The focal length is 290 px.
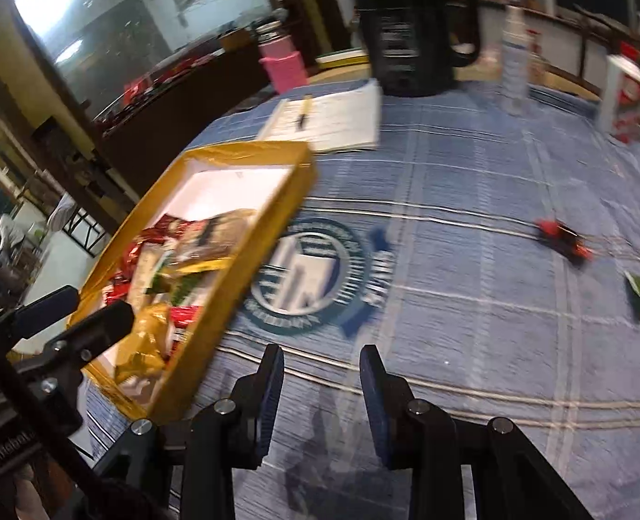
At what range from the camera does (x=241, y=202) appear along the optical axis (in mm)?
321

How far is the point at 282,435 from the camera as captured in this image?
0.17 meters

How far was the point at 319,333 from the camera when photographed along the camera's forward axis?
0.21m

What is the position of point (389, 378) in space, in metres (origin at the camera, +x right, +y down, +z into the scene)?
(0.024, 0.041, 0.091)

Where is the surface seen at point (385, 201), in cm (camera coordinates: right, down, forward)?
(6.2, -5.6, 26.5)

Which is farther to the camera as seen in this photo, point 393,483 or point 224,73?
point 224,73

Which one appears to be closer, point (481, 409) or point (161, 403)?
point (481, 409)

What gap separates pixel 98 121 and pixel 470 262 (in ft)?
4.84

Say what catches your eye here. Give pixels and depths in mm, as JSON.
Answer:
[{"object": "red snack", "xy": [562, 237], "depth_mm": 173}, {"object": "tray", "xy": [255, 243], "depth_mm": 237}]

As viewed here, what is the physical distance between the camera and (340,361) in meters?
0.19

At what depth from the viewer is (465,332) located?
0.18 meters

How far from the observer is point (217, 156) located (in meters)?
0.37

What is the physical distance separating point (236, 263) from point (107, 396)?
0.546ft

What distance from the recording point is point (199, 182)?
0.38m

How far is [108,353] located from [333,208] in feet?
0.99

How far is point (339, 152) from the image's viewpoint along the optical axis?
332 millimetres

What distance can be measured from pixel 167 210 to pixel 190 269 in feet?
0.65

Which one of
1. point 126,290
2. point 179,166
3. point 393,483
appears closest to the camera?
point 393,483
